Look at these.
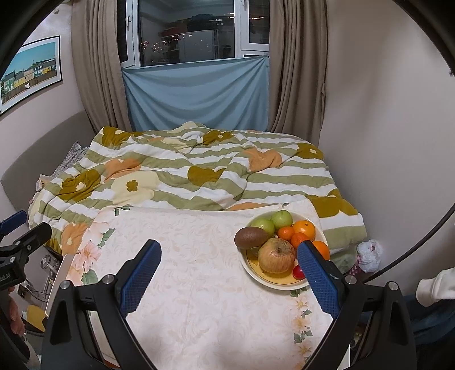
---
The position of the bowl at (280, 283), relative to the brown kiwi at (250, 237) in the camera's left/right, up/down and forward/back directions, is 2.4 in right, 3.7 in down and 0.4 in back.
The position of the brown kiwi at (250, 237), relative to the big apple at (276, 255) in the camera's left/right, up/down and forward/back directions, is 1.7 in left, 1.1 in up and 1.0 in forward.
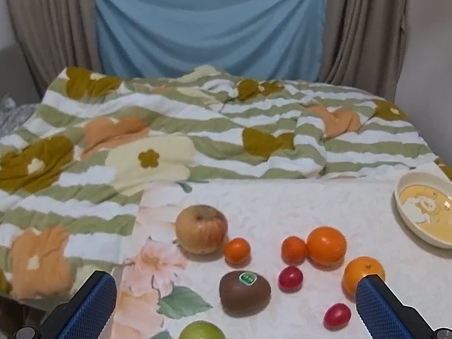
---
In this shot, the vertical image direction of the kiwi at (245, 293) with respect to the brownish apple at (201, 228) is down.
